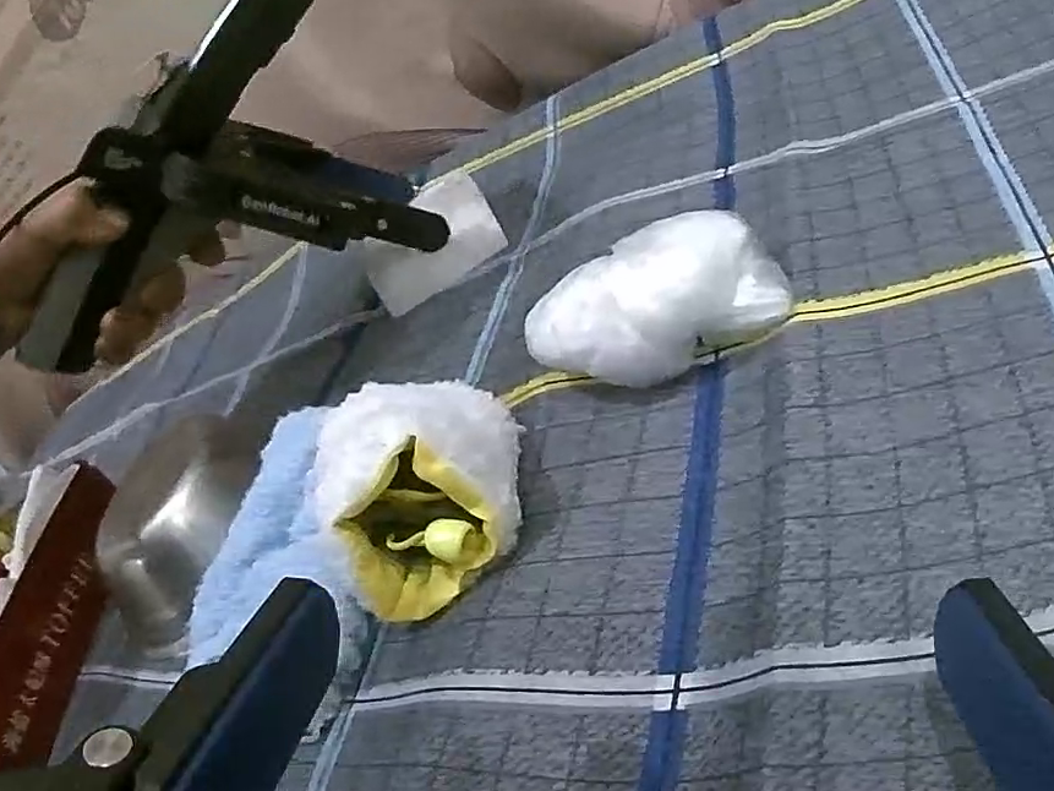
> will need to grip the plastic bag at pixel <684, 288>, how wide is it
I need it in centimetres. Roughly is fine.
4 centimetres.
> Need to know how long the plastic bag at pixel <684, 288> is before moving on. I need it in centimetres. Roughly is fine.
7 centimetres.
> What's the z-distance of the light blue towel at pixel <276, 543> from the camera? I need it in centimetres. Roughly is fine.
21 centimetres.
